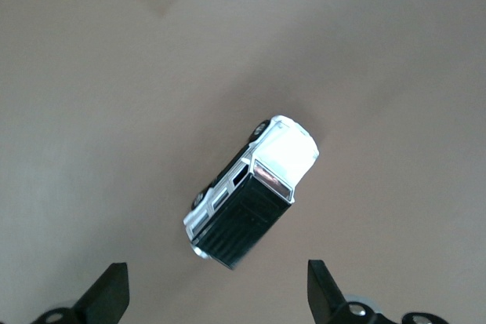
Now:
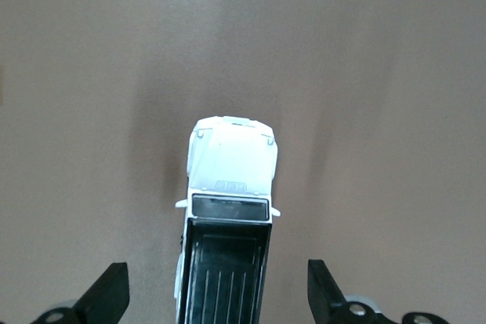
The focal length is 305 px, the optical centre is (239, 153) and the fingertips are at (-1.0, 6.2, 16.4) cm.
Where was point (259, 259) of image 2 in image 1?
[270, 220]
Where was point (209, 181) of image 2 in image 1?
[268, 157]
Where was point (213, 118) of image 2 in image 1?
[290, 120]
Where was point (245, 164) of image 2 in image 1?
[293, 160]
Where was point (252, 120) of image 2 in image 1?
[309, 135]
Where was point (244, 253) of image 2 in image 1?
[267, 211]
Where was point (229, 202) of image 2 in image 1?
[272, 176]
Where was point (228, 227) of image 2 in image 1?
[268, 191]
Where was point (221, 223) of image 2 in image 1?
[265, 187]
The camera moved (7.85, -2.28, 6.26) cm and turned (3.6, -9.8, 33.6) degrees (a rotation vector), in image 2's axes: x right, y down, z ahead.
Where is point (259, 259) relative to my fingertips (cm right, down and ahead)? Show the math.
Match in image 1: (270, 220)
Lens distortion: small
Corrected for the turn = (270, 220) rotated by (-3.6, 9.8, -33.6) degrees = (362, 197)
Shift in x = 362 - 259 = 103 px
Pixels from centre = 362 - 239 = 123 px
Depth = (focal length * move right - pixels from centre * move ahead) / shift = (305 * 7.85 - 123 * 6.26) / 103 = (2394.25 - 769.98) / 103 = 1624.27 / 103 = 15.8 cm
Right of the camera = (x - centre x) * depth / focal length = (259 - 239) * 15.8 / 305 = 1.0 cm
Down from the camera = (y - centre y) * depth / focal length = (259 - 153) * 15.8 / 305 = 5.5 cm
From the fingertips = (right, down, depth) - fingertips = (1.0, 5.5, 15.8) - (-1.0, 6.2, 16.4) = (2.0, -0.7, -0.6) cm
Would the fingertips close on that exact spot? maybe
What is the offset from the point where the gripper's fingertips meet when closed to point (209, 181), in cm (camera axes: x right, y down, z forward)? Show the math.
Match in image 1: (268, 157)
Lens distortion: small
Corrected for the turn = (268, 157) rotated by (-3.6, 9.8, -33.6) degrees = (322, 143)
Shift in x = 322 - 209 = 113 px
Pixels from centre = 322 - 239 = 83 px
Depth = (focal length * move right - pixels from centre * move ahead) / shift = (305 * 7.85 - 83 * 6.26) / 113 = (2394.25 - 519.58) / 113 = 1874.67 / 113 = 16.6 cm
Right of the camera = (x - centre x) * depth / focal length = (209 - 239) * 16.6 / 305 = -1.6 cm
Down from the camera = (y - centre y) * depth / focal length = (181 - 153) * 16.6 / 305 = 1.5 cm
From the fingertips = (right, down, depth) - fingertips = (-1.6, 1.5, 16.6) - (-1.0, 6.2, 16.4) = (-0.6, -4.7, 0.2) cm
Would the fingertips close on that exact spot? no
